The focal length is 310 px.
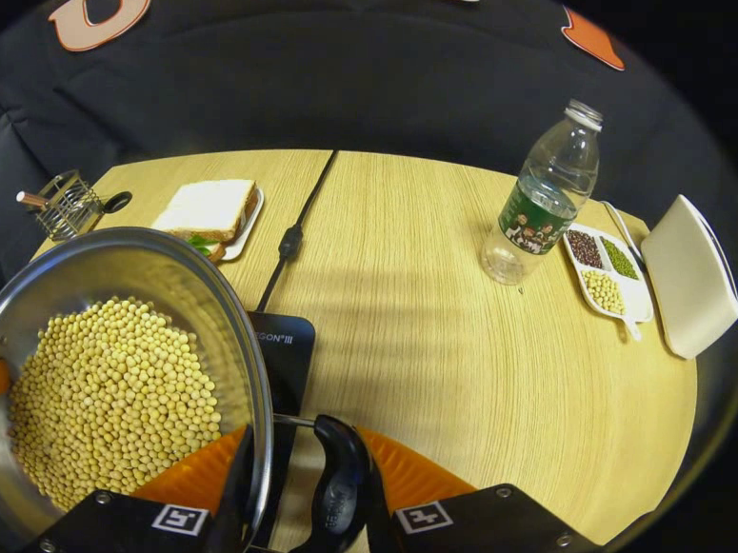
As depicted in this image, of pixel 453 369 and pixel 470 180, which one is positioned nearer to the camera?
pixel 453 369

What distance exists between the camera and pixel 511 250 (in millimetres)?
291

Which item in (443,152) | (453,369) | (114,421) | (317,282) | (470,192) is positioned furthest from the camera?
(443,152)

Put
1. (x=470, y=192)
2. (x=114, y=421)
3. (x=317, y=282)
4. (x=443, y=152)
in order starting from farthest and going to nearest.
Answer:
1. (x=443, y=152)
2. (x=470, y=192)
3. (x=317, y=282)
4. (x=114, y=421)

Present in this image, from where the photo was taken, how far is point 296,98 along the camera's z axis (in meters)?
0.420

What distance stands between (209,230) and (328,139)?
31.4 centimetres

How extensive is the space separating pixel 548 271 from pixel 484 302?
0.118 metres

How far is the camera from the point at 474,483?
0.195 m

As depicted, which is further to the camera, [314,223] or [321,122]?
[321,122]

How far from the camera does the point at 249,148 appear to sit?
0.510 metres

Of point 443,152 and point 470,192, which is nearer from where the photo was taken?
point 470,192

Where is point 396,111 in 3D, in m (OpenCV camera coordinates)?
(0.062, -0.306, 0.437)

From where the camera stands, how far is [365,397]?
24.2 cm

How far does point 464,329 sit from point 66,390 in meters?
0.357

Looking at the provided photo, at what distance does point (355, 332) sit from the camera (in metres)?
0.283

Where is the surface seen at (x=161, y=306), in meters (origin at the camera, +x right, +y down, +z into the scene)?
(-0.148, 0.023, 0.183)

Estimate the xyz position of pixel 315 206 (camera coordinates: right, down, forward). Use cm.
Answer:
(-6.7, -10.7, 39.3)

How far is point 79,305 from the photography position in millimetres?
165

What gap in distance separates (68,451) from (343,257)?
13.42 inches

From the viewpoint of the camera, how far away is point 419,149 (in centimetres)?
50.4

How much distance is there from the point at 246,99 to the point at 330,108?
14.7 centimetres

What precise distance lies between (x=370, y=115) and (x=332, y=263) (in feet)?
1.028

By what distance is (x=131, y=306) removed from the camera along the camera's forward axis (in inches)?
7.15
